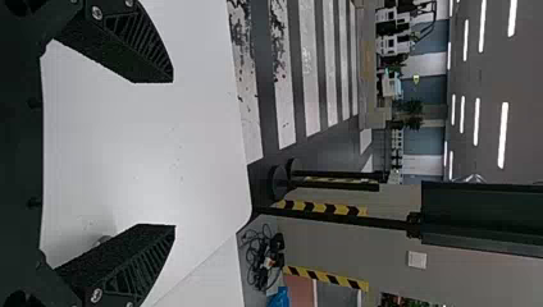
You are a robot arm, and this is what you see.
<question>What is the depth separation between the point at 48,87 and the point at 222,74, the farther of the two, in m?</question>
<answer>0.3 m.</answer>
<question>How far does the camera sit from the point at 252,173, in m?</question>
<answer>2.2 m.</answer>
<question>From this vantage point, how far off is the point at 428,227, in m?</question>
<answer>1.3 m.</answer>
<question>Which one is deeper in the image, the point at 126,123 or the point at 295,86?</question>
<answer>The point at 295,86.</answer>
<question>Give the depth of the point at 524,90 relative to the camera. In m, please.</question>
<answer>4.3 m.</answer>
<question>Could you work out the distance between the point at 524,90 and the point at 428,227, in m?</question>
<answer>4.5 m.</answer>
